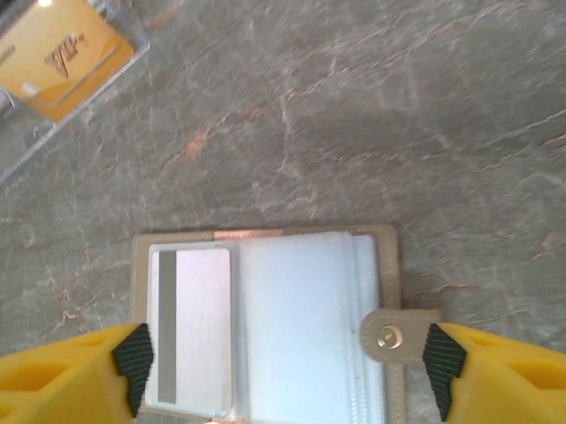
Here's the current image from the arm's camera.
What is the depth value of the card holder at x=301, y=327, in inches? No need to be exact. That's 7 inches.
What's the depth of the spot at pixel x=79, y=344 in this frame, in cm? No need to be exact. Looks like 8 centimeters.
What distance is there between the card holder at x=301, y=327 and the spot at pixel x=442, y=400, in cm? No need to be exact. Somewhere around 9 centimeters.
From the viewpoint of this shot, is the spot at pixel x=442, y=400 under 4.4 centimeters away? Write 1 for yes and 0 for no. 0
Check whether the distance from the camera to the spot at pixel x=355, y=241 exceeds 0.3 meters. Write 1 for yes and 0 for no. 0
